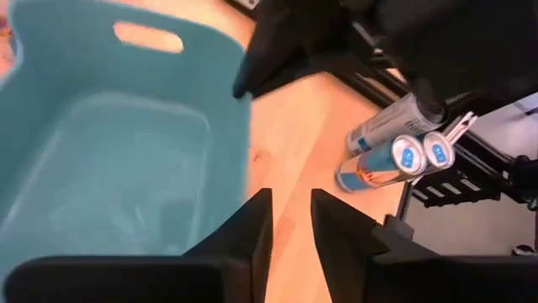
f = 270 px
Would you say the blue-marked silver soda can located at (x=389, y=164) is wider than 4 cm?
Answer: Yes
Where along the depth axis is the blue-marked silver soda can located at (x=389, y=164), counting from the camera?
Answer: Around 33.9 cm.
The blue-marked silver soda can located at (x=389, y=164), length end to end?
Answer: That's around 13.4 cm.
